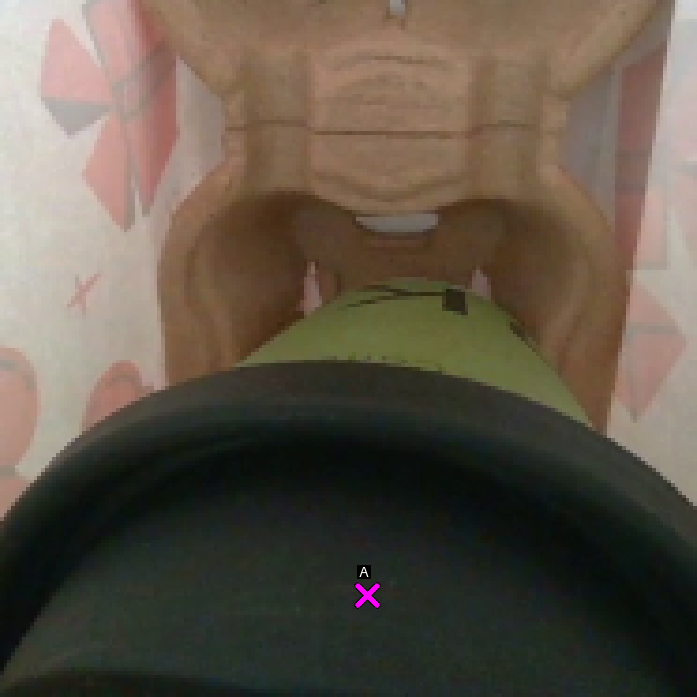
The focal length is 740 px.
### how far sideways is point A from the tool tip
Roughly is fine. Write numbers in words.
right: one millimetre

